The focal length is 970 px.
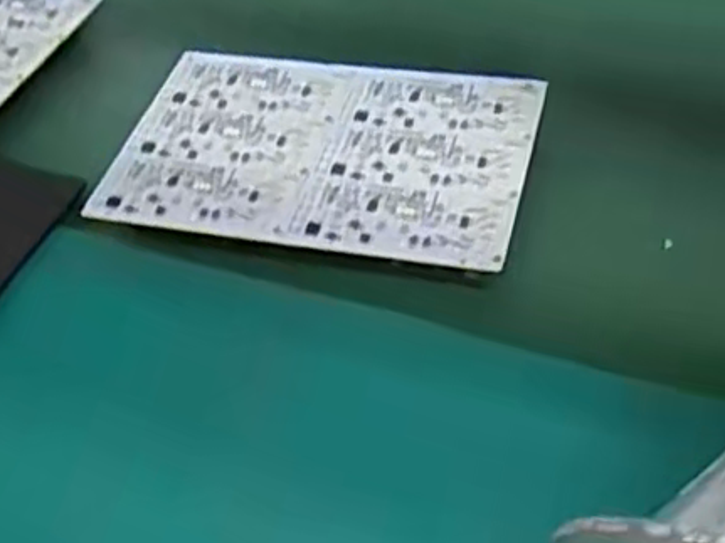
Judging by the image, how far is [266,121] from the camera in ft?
1.680

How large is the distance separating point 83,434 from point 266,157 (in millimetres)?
164

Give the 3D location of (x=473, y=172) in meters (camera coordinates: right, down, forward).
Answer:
(0.054, -0.048, 0.472)

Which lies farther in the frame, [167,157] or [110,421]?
[167,157]

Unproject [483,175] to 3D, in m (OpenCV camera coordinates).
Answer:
(0.058, -0.046, 0.470)

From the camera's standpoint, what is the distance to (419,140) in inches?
19.31

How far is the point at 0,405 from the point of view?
426 millimetres

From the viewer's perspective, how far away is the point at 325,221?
460mm

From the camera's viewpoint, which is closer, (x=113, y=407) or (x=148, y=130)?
(x=113, y=407)

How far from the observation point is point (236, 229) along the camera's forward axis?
46.3cm

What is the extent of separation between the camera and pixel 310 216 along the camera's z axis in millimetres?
463

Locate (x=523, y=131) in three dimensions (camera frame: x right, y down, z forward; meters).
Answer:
(0.081, -0.070, 0.488)

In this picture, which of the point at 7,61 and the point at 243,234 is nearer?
the point at 243,234

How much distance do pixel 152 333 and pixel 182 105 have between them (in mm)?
146

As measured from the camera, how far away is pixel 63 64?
59.0 centimetres

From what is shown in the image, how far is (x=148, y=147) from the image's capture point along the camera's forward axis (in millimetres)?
505

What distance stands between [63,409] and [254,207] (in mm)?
129

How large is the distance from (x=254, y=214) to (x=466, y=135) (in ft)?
0.374

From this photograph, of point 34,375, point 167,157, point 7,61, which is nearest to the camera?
point 34,375

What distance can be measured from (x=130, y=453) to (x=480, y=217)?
19.1 centimetres

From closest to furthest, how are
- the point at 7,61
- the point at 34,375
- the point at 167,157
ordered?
1. the point at 34,375
2. the point at 167,157
3. the point at 7,61

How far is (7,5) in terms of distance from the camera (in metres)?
0.600

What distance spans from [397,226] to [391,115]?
0.080 m
